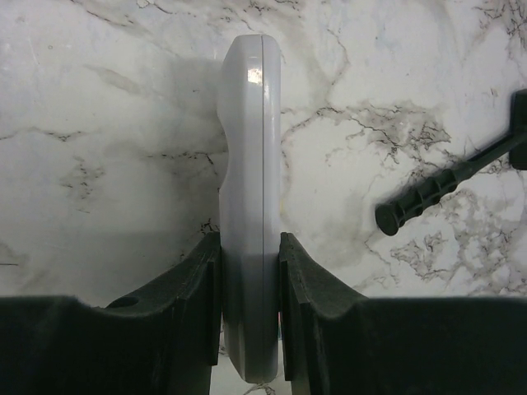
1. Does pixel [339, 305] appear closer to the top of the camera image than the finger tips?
No.
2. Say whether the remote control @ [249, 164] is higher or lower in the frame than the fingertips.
In the frame, the remote control @ [249, 164] appears higher than the fingertips.
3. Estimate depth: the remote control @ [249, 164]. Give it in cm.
10.6 cm or so.
